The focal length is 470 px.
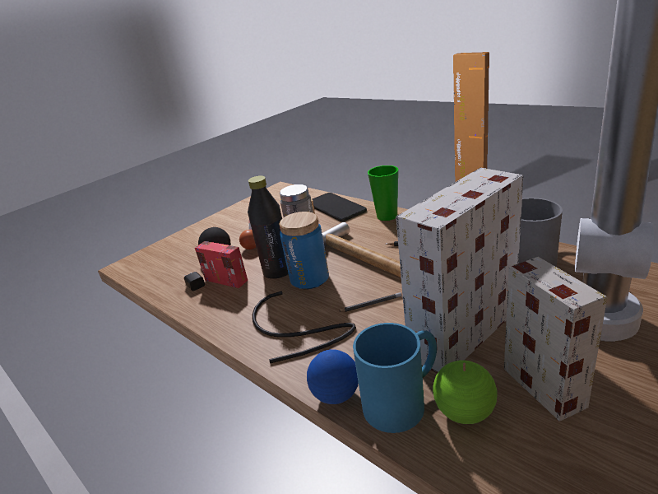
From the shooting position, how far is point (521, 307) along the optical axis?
528 mm

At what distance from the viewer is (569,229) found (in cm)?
260.5

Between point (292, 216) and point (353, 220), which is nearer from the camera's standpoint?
point (292, 216)

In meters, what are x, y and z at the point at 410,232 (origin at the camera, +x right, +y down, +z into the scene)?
(0.094, -0.017, 0.536)

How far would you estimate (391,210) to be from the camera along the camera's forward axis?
3.320 ft

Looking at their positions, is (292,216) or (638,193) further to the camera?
(292,216)

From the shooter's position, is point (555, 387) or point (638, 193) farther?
point (638, 193)

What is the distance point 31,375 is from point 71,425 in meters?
0.489

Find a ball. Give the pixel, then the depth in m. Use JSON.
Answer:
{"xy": [247, 240], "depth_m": 0.972}

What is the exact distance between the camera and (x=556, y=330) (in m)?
0.483

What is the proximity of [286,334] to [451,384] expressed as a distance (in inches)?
11.31

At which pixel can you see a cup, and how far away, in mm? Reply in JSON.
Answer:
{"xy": [384, 191], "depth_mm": 984}

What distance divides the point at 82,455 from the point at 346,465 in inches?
38.72

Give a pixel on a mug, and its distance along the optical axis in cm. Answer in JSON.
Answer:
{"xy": [395, 384], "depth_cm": 50.5}

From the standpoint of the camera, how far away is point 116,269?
1.008 meters

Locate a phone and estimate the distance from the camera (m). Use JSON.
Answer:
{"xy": [337, 207], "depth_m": 1.107}

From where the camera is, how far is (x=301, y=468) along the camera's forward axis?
5.039ft

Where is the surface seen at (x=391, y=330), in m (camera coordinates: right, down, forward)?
(0.076, 0.100, 0.560)

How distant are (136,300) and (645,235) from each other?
0.841 m

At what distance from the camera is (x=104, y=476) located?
1.620 meters

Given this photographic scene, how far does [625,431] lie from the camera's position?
0.502m
